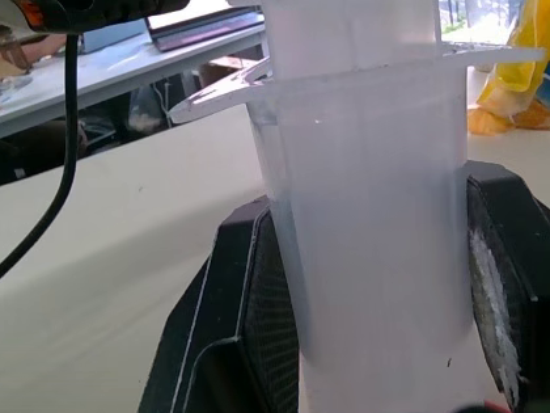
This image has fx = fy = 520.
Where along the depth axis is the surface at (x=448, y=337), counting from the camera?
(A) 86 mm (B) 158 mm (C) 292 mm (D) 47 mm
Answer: A
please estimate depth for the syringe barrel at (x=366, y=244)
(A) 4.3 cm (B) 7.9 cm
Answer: B
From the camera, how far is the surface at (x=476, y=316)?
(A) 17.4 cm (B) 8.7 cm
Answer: B
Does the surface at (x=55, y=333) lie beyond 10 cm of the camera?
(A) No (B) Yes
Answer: B
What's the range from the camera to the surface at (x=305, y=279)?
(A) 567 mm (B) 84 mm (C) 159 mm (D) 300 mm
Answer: B
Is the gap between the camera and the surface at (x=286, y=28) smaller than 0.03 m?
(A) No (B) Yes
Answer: A
